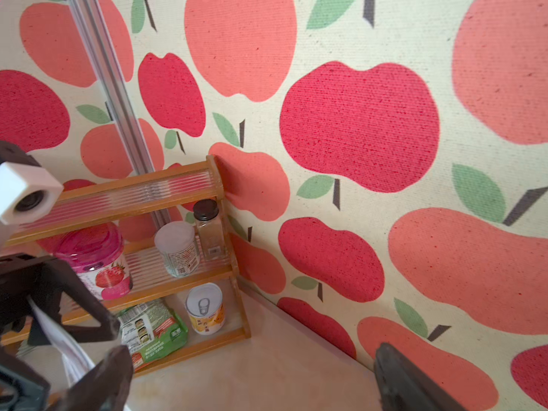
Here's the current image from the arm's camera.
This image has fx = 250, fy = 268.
How far in the gripper's pointing direction does the can @ (205, 300) lie beyond the fingertips?
321 millimetres.
From the camera, how far is the spice bottle @ (207, 217)?
425 millimetres.
Identify whether the white-lidded jar @ (175, 242) is left or right of the gripper in the image.
Left.
From the jaws, how far left or right is the spice bottle @ (207, 217)?
75 millimetres to the left.
Find the left/right offset of the can @ (205, 300) relative to the tips of the gripper.
95 millimetres to the left.
